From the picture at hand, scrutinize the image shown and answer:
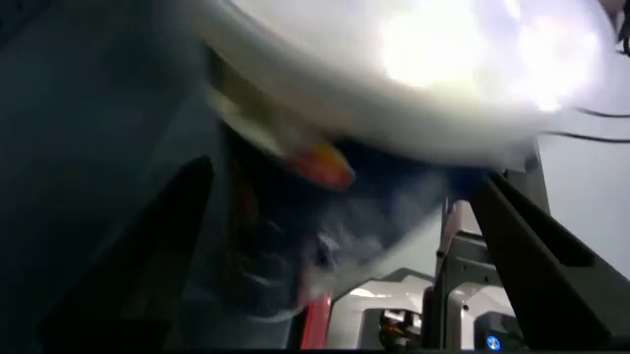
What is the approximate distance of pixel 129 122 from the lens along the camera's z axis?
24.1 cm

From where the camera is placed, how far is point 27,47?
0.26m

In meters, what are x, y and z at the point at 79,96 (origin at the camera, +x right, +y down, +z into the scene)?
(-0.179, -0.067, 0.244)

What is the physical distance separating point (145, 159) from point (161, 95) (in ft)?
0.20

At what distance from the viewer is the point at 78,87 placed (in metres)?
0.25

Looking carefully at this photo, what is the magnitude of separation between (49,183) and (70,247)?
0.156ft

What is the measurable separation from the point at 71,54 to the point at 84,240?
0.17 metres

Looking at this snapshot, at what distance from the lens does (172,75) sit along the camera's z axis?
27.1 cm

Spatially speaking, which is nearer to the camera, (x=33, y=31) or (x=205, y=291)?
(x=205, y=291)

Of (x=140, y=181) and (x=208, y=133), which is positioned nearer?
(x=140, y=181)

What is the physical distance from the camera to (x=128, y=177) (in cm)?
22.0

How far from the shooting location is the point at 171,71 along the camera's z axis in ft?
0.90

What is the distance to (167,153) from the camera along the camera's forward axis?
23.5 centimetres

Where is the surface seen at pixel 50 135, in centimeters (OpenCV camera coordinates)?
(-18.4, -3.4, 22.4)

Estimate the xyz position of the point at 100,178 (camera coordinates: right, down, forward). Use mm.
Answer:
(-143, -4, 216)

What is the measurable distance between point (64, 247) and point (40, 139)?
84 millimetres

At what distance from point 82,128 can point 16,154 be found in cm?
4.1

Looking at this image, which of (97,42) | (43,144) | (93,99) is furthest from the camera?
(97,42)

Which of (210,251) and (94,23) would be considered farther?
(94,23)

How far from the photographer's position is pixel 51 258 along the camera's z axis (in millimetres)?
188

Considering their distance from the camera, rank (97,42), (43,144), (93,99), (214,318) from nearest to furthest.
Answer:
1. (214,318)
2. (43,144)
3. (93,99)
4. (97,42)

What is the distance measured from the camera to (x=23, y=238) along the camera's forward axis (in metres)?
0.19

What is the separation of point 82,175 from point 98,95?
0.235ft
